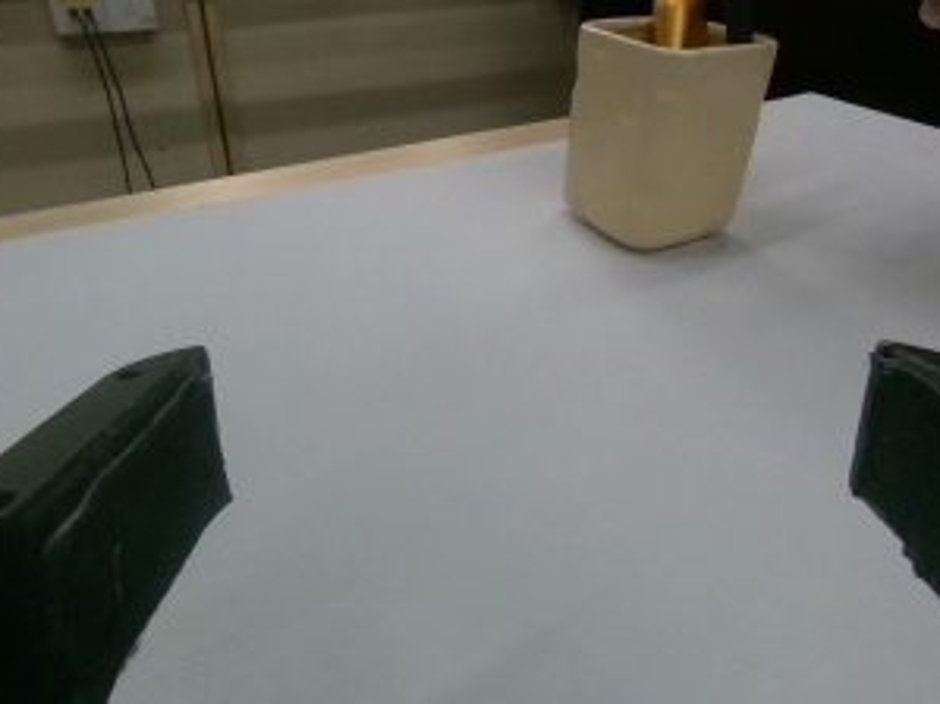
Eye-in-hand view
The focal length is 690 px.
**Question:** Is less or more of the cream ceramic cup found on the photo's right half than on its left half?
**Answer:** more

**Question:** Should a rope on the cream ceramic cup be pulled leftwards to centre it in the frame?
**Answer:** yes

